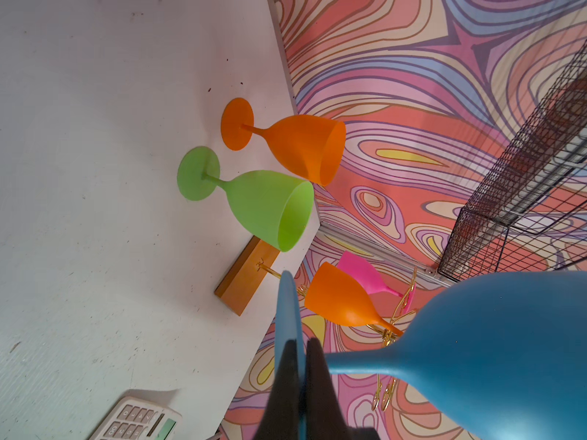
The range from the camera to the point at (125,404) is 14.5 in.
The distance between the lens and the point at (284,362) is 3.1 in.
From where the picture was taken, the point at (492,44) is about 12.5 in away.
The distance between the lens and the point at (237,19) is 12.8 in.
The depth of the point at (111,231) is 10.9 in.
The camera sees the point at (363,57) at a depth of 16.1 in.
